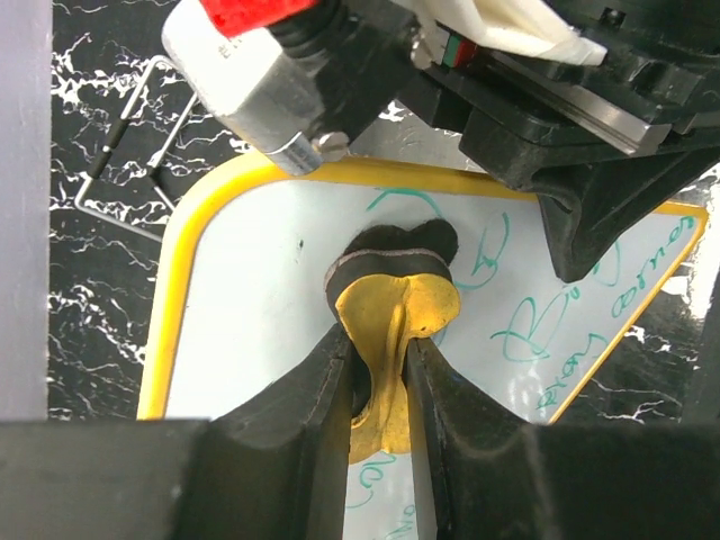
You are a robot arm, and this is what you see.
What depth would a depth sensor at the camera report for pixel (376, 126)?
A. 31 inches
B. 16 inches
Answer:
B
Estimate depth: pixel (701, 326).
A. 13 inches
B. 84 inches
C. 45 inches
D. 24 inches
Answer:
A
From where the camera stands, is pixel (71, 354) or pixel (82, 432) closer?
A. pixel (82, 432)
B. pixel (71, 354)
Answer:
A
At what distance from the camera does pixel (241, 246) appear?
A. 4 inches
B. 3 inches
Answer:
A
Looking at this photo, what's the depth of pixel (145, 307)?
A. 32 inches
B. 22 inches
Answer:
B
